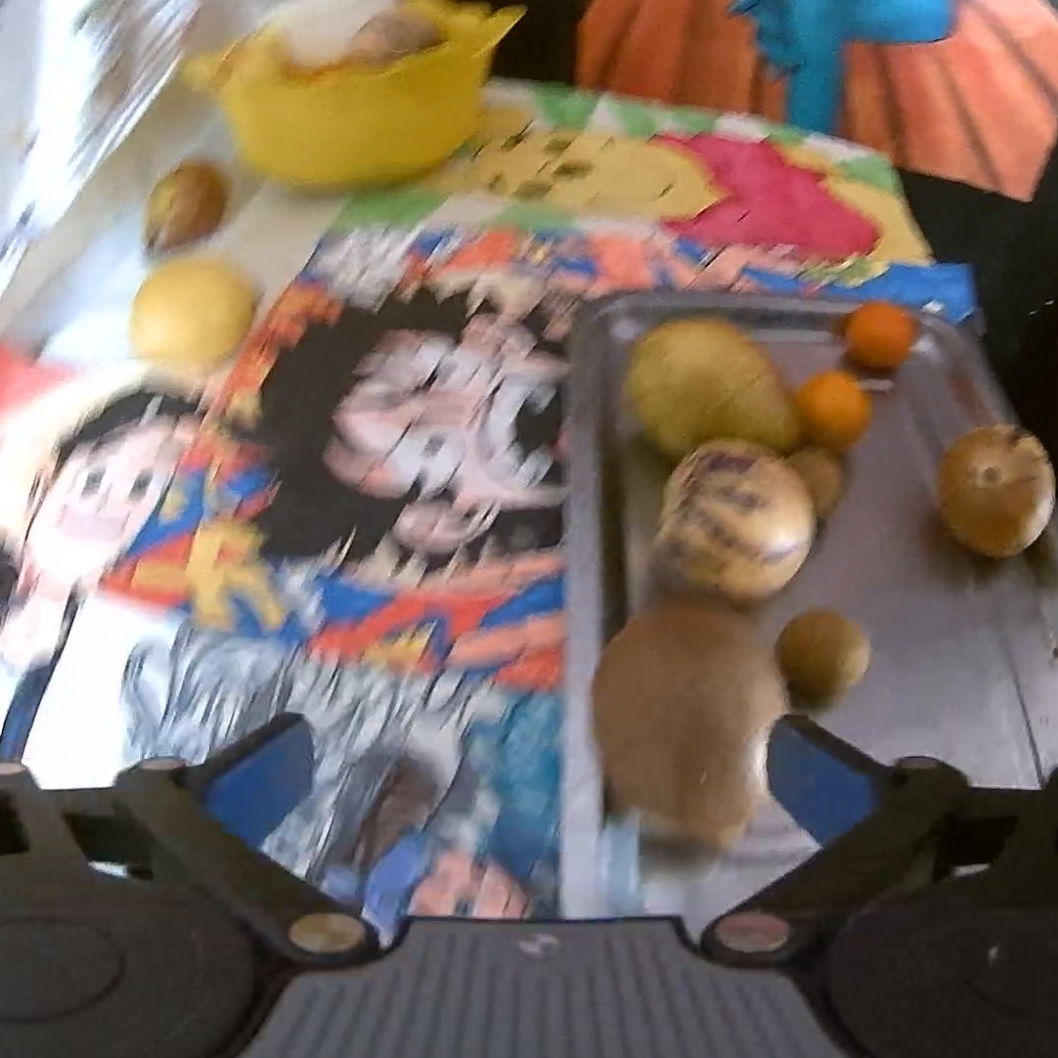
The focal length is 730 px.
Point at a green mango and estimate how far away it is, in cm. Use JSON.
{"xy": [704, 384], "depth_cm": 24.8}
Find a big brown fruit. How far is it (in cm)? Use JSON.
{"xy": [681, 728], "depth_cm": 17.6}
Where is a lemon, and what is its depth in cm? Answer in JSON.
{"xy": [192, 313], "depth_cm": 29.0}
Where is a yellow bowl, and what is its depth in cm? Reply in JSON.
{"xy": [350, 121], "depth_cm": 36.0}
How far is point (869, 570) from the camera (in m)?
0.25
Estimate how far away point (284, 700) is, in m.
0.22
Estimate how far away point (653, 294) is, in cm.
33.7
